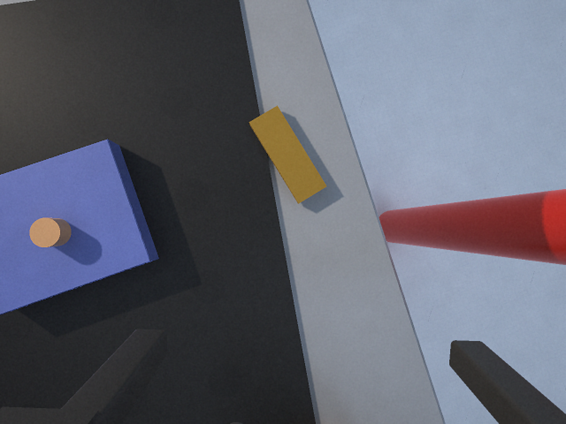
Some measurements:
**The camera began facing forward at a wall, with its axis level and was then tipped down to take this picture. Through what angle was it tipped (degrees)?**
Approximately 86 degrees.

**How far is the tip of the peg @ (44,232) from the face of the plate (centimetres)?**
Approximately 1.2 centimeters.

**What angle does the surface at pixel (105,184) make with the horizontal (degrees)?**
Approximately 0 degrees.

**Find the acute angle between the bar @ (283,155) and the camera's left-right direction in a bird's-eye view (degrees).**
Approximately 59 degrees.

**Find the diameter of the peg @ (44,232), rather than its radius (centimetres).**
Approximately 1.6 centimeters.

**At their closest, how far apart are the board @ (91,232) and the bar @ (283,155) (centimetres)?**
Approximately 8.2 centimeters.

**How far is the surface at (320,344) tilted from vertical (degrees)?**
Approximately 90 degrees.

